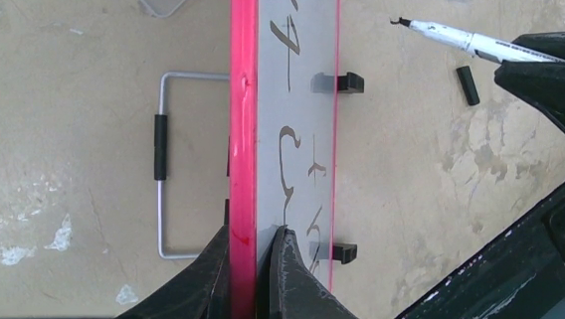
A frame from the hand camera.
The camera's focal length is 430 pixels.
distance from camera to pixel (442, 155) - 0.432 m
pixel (84, 49) distance from lens - 0.325 m
pixel (371, 21) depth value - 0.397 m
pixel (406, 49) z-depth - 0.411 m
pixel (38, 198) range from camera - 0.323 m
camera-to-pixel (282, 313) distance - 0.077 m
